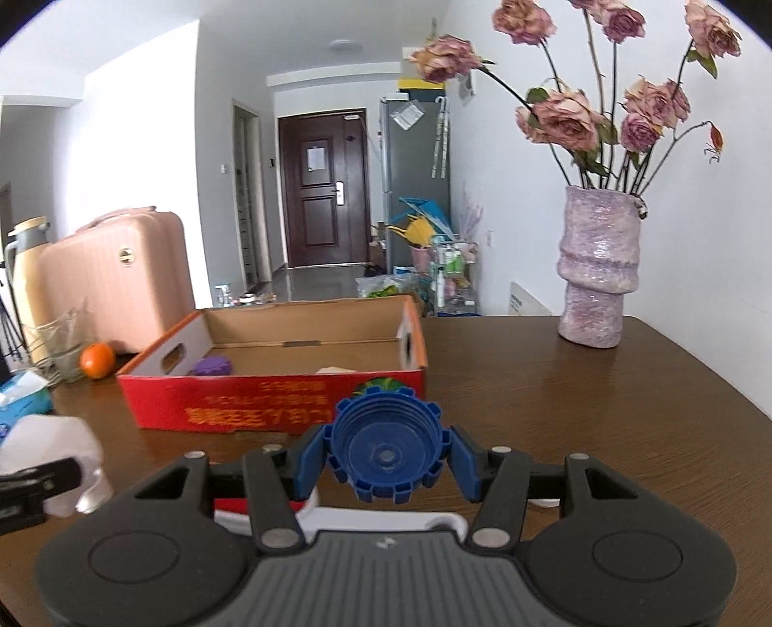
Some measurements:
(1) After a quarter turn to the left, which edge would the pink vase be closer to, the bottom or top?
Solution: Top
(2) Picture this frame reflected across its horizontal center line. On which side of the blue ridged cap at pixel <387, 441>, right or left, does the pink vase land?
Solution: Right
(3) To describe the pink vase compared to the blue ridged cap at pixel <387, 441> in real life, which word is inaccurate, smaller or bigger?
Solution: Smaller
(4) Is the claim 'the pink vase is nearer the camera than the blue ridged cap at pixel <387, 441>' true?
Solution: No
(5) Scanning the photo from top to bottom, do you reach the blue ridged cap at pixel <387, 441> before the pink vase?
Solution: No
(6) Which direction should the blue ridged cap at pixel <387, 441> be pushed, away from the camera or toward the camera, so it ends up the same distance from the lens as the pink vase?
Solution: Away from the camera
